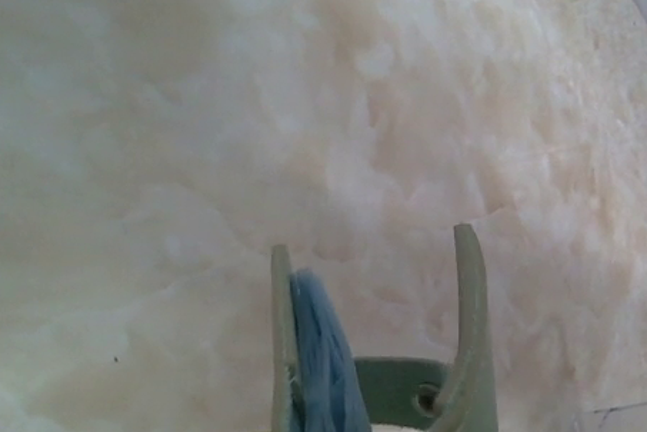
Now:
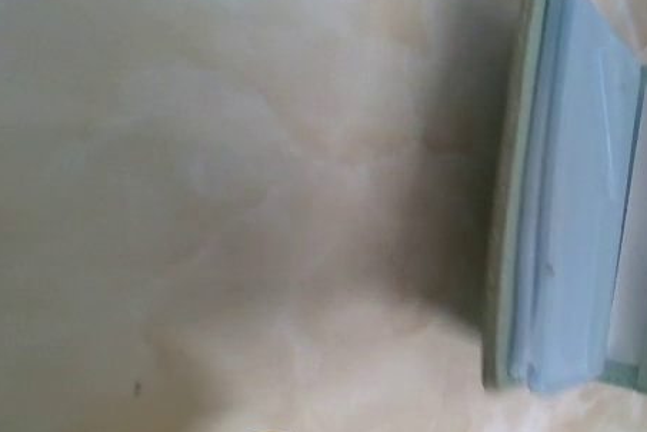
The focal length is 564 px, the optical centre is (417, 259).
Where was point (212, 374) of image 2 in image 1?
[159, 362]
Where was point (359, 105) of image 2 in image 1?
[277, 222]
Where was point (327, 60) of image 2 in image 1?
[261, 195]
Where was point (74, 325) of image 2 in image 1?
[91, 314]
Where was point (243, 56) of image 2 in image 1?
[213, 186]
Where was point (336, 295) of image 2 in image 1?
[244, 333]
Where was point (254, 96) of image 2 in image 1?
[215, 208]
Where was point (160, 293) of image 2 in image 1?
[140, 308]
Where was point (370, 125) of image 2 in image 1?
[282, 235]
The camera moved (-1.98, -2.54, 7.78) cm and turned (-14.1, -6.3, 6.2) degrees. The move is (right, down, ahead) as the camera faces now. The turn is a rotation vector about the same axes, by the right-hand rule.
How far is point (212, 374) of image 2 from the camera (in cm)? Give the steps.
Match in image 1: (159, 362)
Lens distortion: small
Without the rotation = (159, 362) rotated by (14.1, 6.3, -6.2) degrees = (239, 243)
Parallax in y = 243 - 374 = -131 px
Pixels from centre = 243 - 259 = -16 px
Depth = (focal length * move down - pixels from centre * move ahead) / parallax = (564 * (-2.54) - (-16) * 7.78) / (-131) = (-1432.56 - (-124.48)) / (-131) = -1308.08 / (-131) = 10.0 cm
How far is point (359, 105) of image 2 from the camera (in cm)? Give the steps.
Match in image 1: (277, 222)
Lens distortion: small
Without the rotation = (277, 222) rotated by (14.1, 6.3, -6.2) degrees = (326, 93)
Parallax in x = 326 - 359 = -33 px
Pixels from centre = 326 - 417 = -91 px
Depth = (focal length * move right - pixels from centre * move ahead) / parallax = (564 * (-1.98) - (-91) * 7.78) / (-33) = (-1116.72 - (-707.98)) / (-33) = -408.74 / (-33) = 12.4 cm
